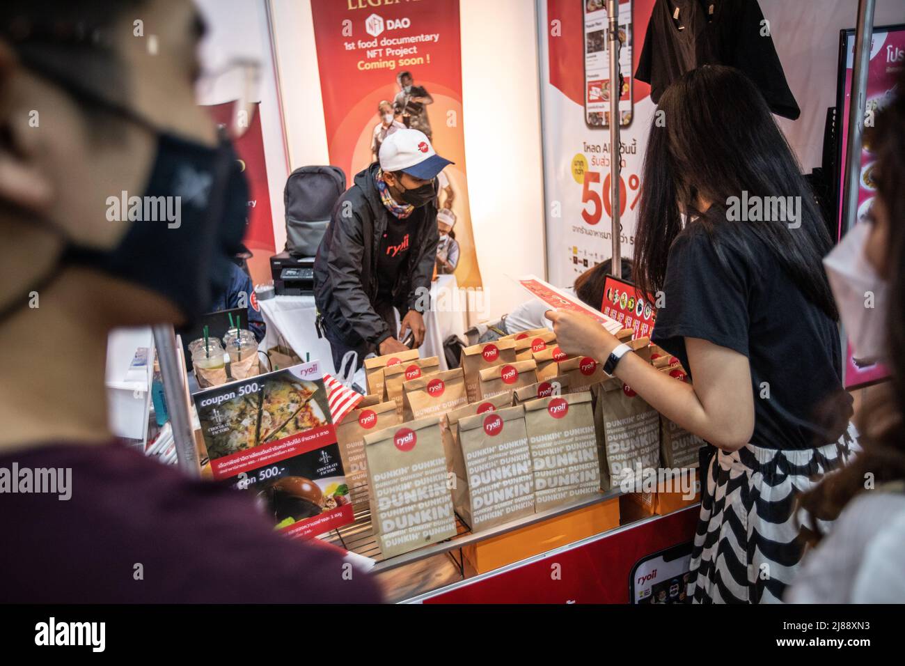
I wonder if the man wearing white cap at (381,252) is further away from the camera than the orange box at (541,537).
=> Yes
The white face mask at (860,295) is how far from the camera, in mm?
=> About 944 millimetres.
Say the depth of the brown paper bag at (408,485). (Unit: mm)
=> Close to 1508 millimetres.
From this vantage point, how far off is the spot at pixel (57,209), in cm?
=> Around 75.9 centimetres.
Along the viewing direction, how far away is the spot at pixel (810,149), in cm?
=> Close to 290.4 centimetres.
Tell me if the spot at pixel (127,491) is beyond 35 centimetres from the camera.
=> Yes
